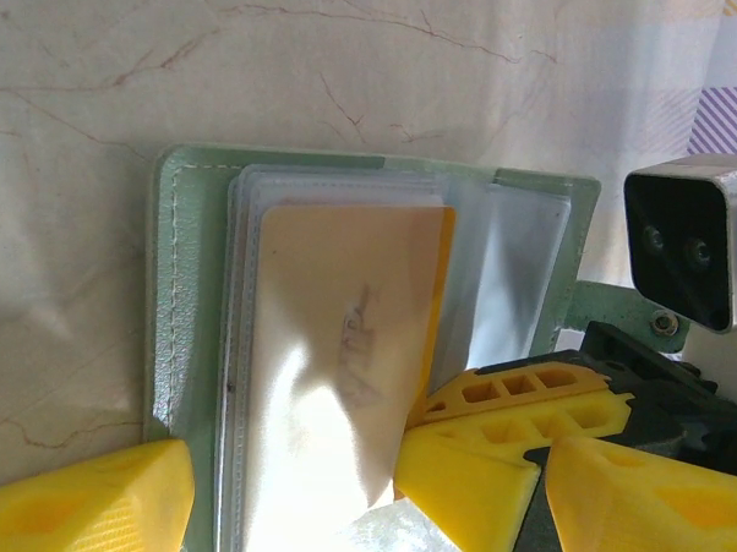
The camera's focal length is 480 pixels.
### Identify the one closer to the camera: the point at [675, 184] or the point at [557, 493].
The point at [557, 493] sits closer.

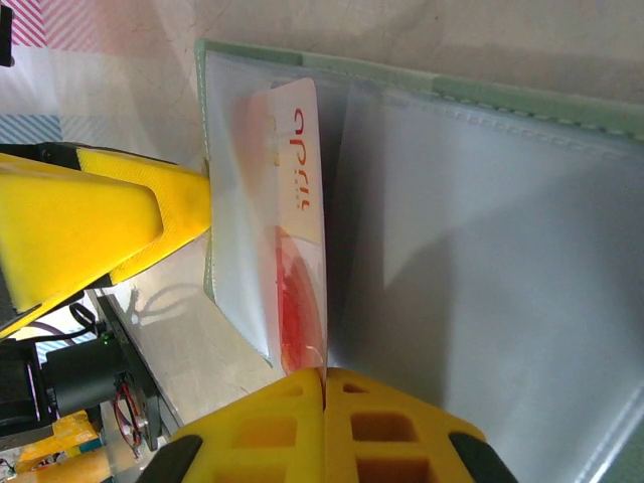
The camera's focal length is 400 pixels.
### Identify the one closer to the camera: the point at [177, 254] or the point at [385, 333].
The point at [385, 333] sits closer.

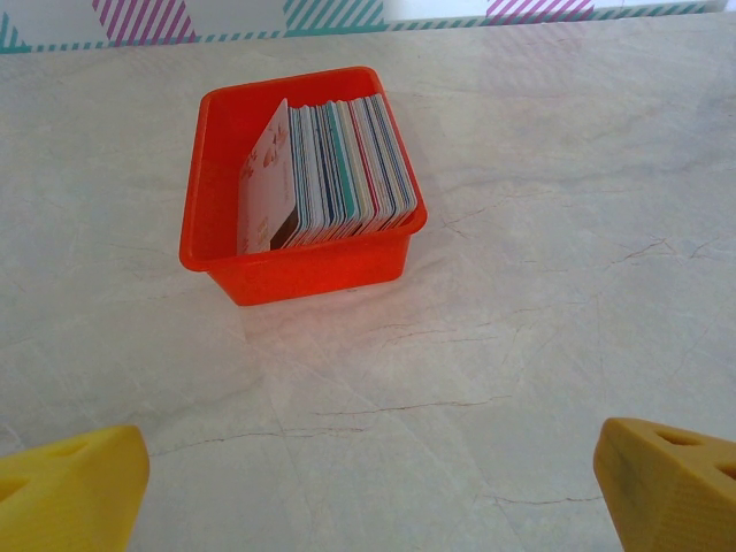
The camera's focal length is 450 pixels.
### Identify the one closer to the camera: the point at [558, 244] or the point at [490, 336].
The point at [490, 336] sits closer.

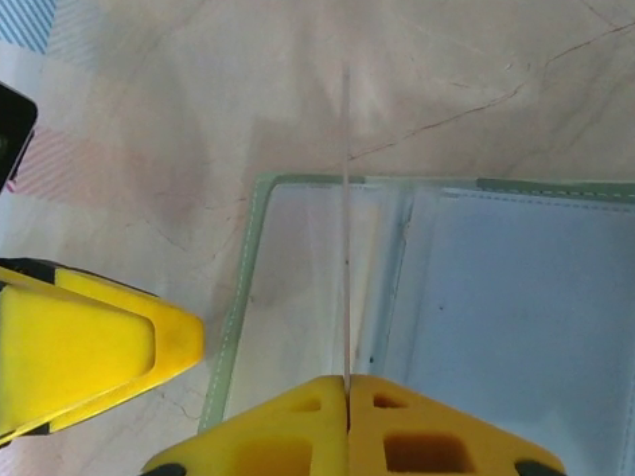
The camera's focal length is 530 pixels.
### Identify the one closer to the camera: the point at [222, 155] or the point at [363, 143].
The point at [363, 143] sits closer.

